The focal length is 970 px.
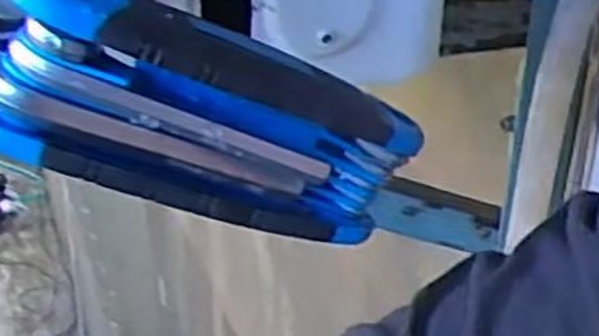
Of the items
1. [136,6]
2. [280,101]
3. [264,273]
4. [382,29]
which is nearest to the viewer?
[136,6]

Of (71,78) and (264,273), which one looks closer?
(71,78)

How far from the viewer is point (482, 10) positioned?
1.590 feet

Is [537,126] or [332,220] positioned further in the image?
[537,126]

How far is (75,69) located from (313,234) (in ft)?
0.246

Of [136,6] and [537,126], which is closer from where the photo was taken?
[136,6]

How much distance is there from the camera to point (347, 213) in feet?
0.840

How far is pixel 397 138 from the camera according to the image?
0.249 m

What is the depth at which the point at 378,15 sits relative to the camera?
0.341 metres

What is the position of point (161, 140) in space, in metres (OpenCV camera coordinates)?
(-0.032, -0.006, 0.227)

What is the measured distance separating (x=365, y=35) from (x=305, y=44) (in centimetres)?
2.2

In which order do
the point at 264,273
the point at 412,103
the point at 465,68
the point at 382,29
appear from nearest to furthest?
the point at 382,29
the point at 465,68
the point at 412,103
the point at 264,273

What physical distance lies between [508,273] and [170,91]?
94mm

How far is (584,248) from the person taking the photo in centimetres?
22.7

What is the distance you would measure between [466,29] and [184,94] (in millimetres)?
282

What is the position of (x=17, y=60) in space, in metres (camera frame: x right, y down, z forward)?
(-0.063, -0.024, 0.217)

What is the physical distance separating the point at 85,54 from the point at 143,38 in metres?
0.014

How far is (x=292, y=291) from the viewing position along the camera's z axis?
1.207m

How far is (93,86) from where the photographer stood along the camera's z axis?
0.717 feet

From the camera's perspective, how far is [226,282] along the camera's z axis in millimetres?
1429

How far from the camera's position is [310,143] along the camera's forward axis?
248 mm

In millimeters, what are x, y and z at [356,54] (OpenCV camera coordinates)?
(20, -40, 346)
